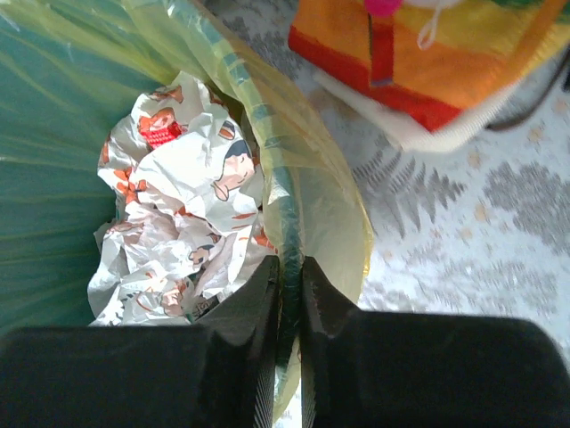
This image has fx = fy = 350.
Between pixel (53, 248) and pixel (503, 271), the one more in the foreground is pixel (53, 248).
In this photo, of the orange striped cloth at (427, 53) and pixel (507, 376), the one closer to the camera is pixel (507, 376).
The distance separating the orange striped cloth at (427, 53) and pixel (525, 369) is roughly 378 millimeters.
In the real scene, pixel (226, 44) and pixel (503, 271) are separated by 377 millimeters, point to point.
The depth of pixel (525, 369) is 31 millimeters.
